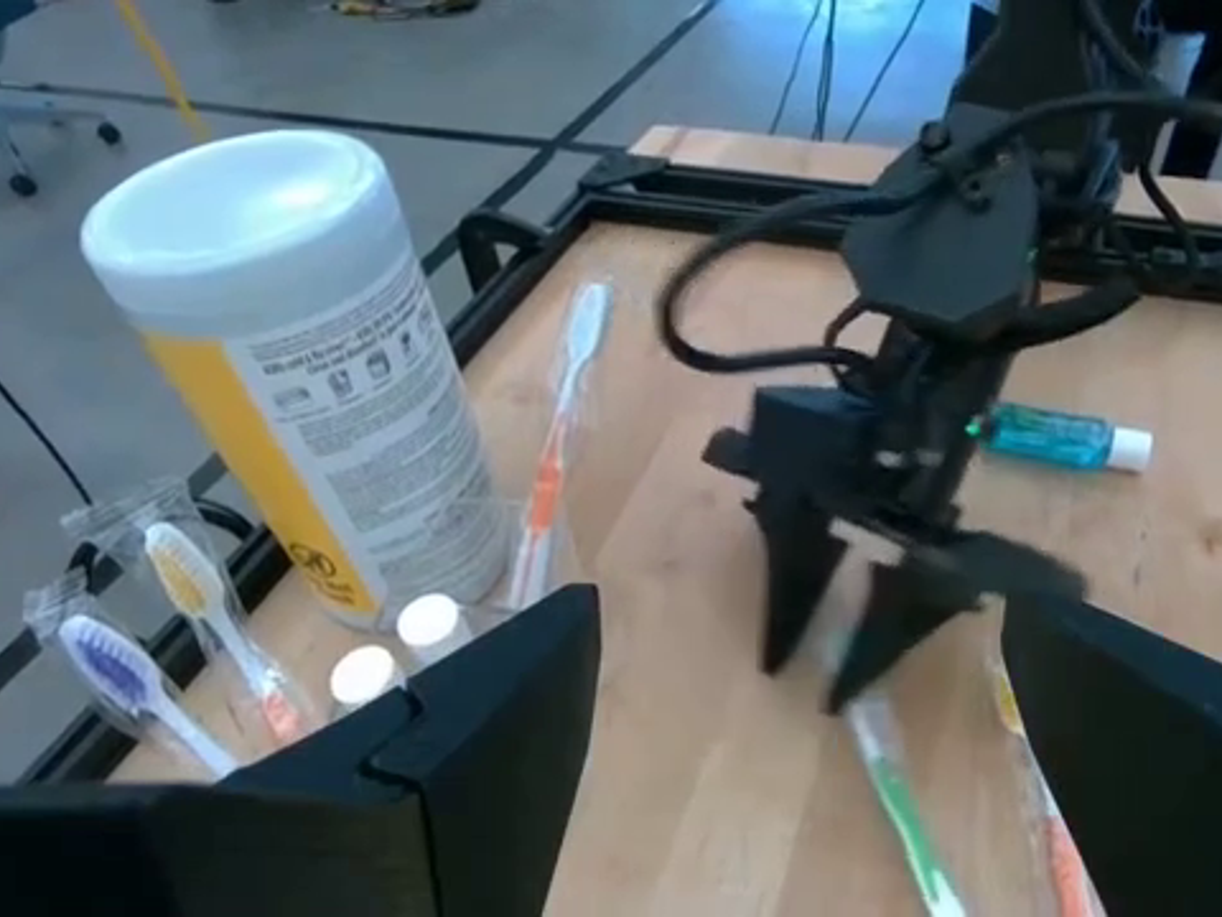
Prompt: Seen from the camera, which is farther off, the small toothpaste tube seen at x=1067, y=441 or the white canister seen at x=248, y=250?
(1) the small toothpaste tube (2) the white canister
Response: 1

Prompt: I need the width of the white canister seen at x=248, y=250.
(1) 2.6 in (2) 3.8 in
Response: 2

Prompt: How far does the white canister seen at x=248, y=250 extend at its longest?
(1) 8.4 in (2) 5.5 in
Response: 1

